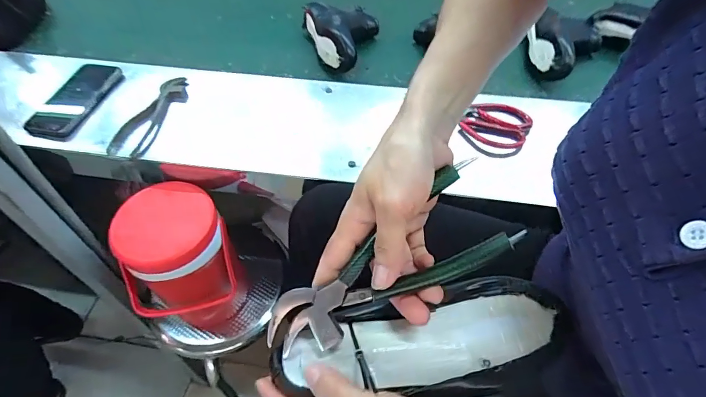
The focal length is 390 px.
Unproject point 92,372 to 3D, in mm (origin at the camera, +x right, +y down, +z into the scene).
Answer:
(-759, 507, 1134)

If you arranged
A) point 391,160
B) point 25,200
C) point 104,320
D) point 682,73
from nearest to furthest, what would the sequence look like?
1. point 682,73
2. point 391,160
3. point 25,200
4. point 104,320

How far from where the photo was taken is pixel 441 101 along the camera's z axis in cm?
26.9

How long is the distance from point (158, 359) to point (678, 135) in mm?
1290

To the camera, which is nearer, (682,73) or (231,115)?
(682,73)

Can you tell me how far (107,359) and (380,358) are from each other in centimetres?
120.9

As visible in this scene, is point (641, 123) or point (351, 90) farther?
point (351, 90)

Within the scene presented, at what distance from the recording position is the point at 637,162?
0.19m

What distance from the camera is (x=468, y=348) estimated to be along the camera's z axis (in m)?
0.28

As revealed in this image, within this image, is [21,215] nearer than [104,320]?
Yes

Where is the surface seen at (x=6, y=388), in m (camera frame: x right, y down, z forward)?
(-0.887, 0.486, 0.994)

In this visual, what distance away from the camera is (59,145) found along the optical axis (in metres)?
0.60

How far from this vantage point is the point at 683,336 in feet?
0.57

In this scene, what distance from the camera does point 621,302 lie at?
198 millimetres

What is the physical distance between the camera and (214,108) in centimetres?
71.1

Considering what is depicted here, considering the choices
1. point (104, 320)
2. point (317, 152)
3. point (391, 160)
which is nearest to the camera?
point (391, 160)

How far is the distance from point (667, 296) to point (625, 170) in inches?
2.45

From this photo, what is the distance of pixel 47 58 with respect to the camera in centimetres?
74.3

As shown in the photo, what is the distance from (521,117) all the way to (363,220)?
442 millimetres

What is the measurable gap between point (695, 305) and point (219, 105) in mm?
705

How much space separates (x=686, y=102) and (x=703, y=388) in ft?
0.40

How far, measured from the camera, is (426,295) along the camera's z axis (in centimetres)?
27.4

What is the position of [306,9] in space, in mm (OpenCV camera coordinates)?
(-96, -391, 799)
